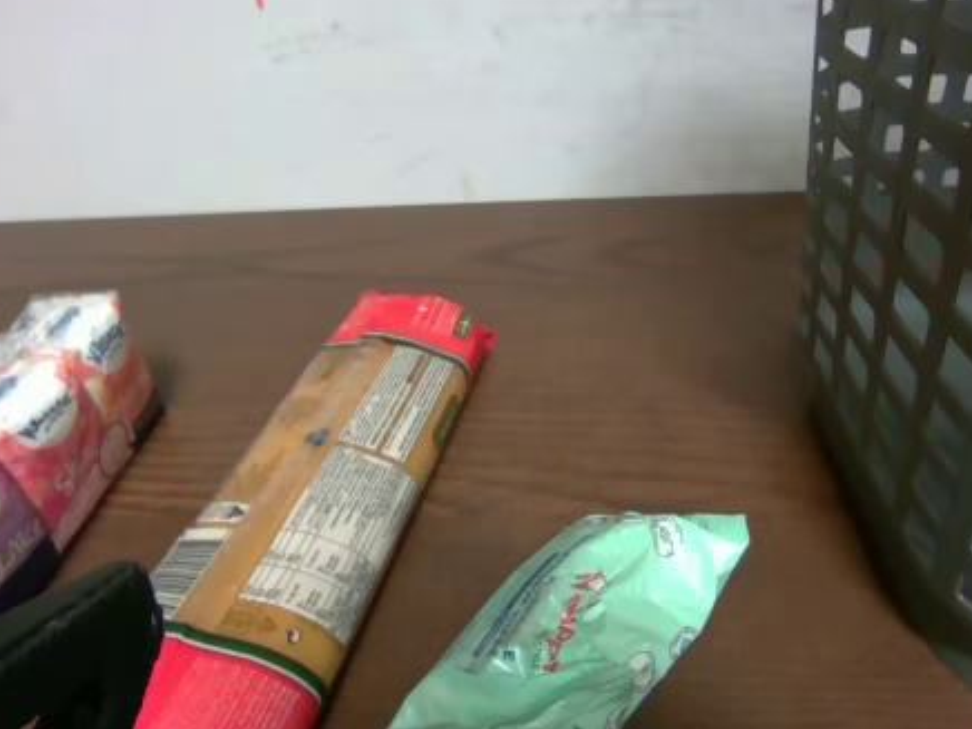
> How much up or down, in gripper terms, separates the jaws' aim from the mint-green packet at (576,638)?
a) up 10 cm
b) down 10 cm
b) down 10 cm
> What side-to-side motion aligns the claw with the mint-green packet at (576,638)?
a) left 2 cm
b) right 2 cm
b) right 2 cm
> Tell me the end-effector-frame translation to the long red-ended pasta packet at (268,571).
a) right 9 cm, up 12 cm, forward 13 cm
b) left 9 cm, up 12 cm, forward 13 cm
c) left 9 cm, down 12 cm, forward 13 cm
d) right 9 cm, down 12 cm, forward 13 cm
c) left 9 cm, down 12 cm, forward 13 cm
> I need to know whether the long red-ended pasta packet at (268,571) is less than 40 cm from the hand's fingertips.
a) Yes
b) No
a) Yes
